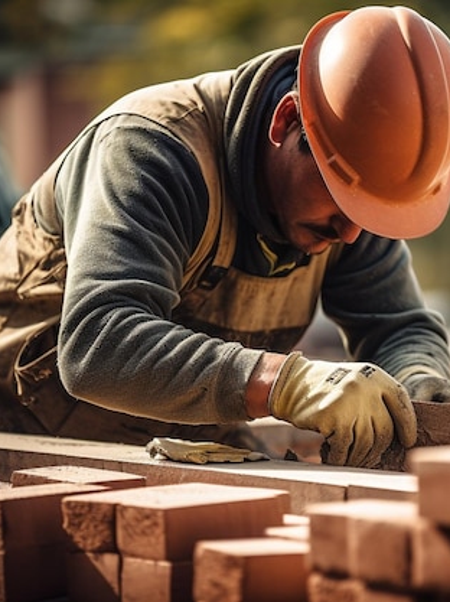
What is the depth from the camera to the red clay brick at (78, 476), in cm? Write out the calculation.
Edge pixels: (10, 475), (146, 478)
Actual size across the view ≈ 30.0 cm
Apparent size = sqrt((146 - 10)^2 + (478 - 475)^2) = 136 px
Focal length ≈ 2690 px
Depth = focal length * actual size / apparent size = 2690 * 30.0 / 136 = 593.4 cm
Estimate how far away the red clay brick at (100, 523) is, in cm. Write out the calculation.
Edge pixels: (71, 548), (146, 488)
Actual size across the view ≈ 18.5 cm
Apparent size = sqrt((146 - 71)^2 + (548 - 488)^2) = 96 px
Depth = focal length * actual size / apparent size = 2690 * 18.5 / 96 = 518.4 cm
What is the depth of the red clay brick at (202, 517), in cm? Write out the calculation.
Edge pixels: (115, 526), (288, 511)
Actual size across the view ≈ 32.5 cm
Apparent size = sqrt((288 - 115)^2 + (526 - 511)^2) = 174 px
Depth = focal length * actual size / apparent size = 2690 * 32.5 / 174 = 502.4 cm
